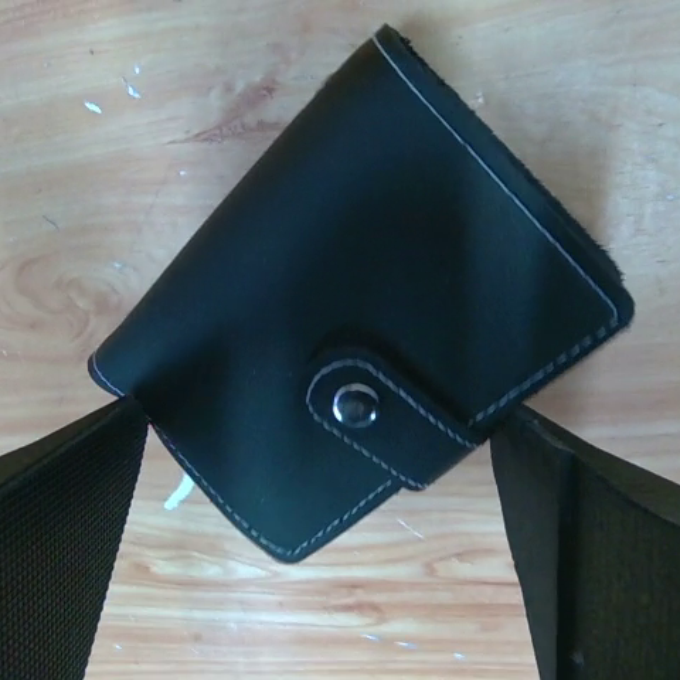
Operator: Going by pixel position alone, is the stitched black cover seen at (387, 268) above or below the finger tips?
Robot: Above.
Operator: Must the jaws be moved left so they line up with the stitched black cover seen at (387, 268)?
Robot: No.
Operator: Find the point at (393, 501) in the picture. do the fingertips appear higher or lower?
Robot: Higher.
